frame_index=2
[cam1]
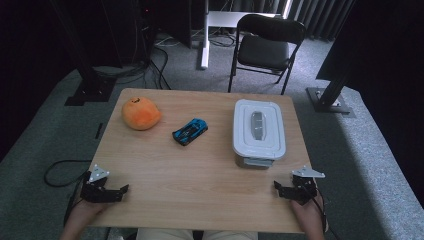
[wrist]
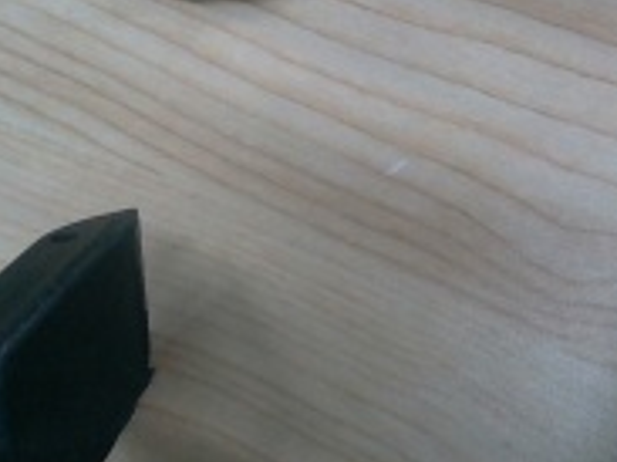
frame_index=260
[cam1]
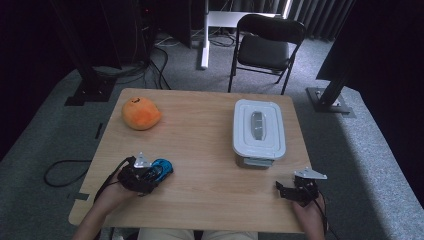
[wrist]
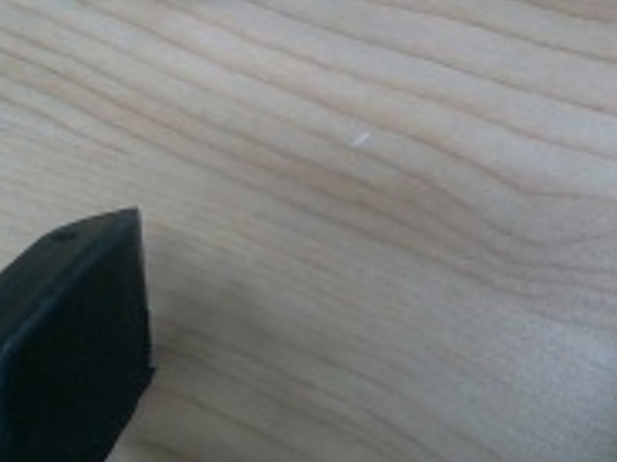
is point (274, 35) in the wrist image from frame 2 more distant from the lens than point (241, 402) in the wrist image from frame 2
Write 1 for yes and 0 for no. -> 1
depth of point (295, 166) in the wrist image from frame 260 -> 4.6in
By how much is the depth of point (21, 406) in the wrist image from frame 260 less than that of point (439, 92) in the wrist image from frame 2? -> 2.3in
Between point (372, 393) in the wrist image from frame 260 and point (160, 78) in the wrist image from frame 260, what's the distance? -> 2.5in
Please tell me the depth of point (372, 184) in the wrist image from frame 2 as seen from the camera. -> 4.5in
